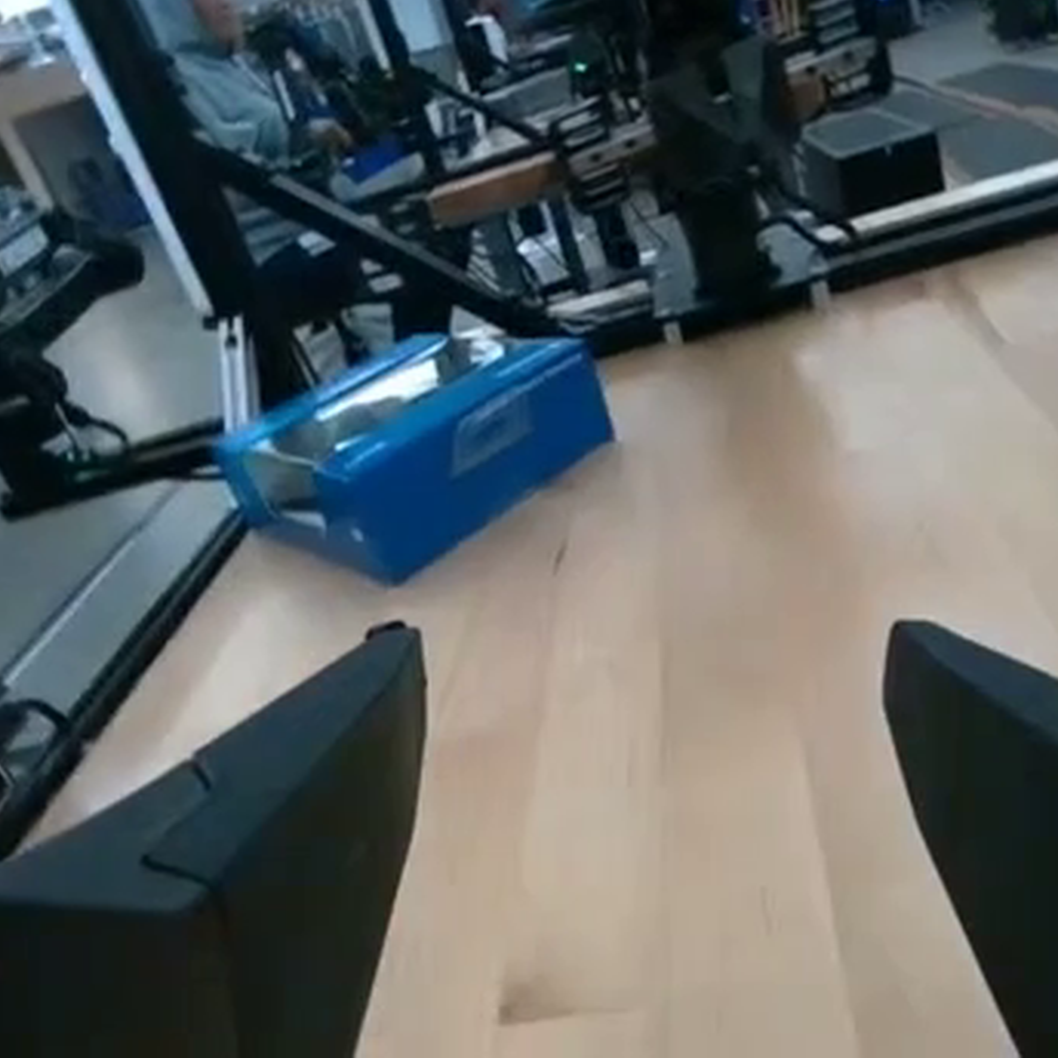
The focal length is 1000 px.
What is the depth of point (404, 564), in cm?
51.8
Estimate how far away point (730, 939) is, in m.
0.270
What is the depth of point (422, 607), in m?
0.488
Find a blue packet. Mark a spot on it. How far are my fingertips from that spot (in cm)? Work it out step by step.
Where the fingertips would meet: pixel (676, 677), depth ≈ 10.9 cm
Blue packet: pixel (422, 450), depth ≈ 51.5 cm
Forward = object depth − fingertip depth = 51.5 − 10.9 = 40.6 cm
Right of the fingertips ≈ -9.1 cm
Down from the fingertips ≈ -4.8 cm
Total distance = √(forward² + right² + down²) = √(40.6² + (-9.1)² + (-4.8)²) = 41.9 cm
